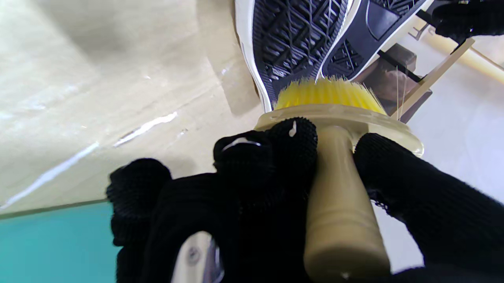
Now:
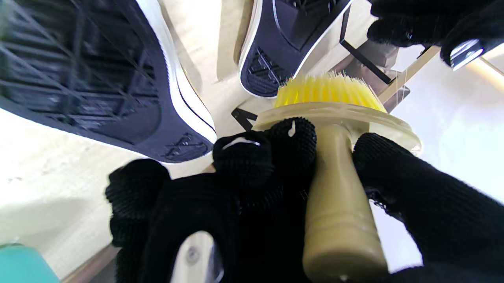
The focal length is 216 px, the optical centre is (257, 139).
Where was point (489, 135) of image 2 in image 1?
out of view
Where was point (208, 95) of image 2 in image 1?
hidden
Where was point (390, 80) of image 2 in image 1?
[421, 80]
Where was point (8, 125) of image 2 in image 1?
[205, 80]
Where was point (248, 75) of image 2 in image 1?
[328, 63]
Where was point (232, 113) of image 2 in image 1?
hidden
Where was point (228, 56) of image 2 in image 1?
hidden
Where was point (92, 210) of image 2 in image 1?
hidden
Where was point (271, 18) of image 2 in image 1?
[362, 16]
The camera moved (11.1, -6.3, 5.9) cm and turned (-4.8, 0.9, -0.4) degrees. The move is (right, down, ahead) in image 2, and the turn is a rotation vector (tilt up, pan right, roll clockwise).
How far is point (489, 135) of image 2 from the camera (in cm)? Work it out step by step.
Match in image 1: out of view, so can't triangulate
Depth by eye: about 58.2 cm
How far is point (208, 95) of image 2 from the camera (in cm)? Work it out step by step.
Match in image 1: hidden, so can't triangulate
Depth by eye: about 28.2 cm
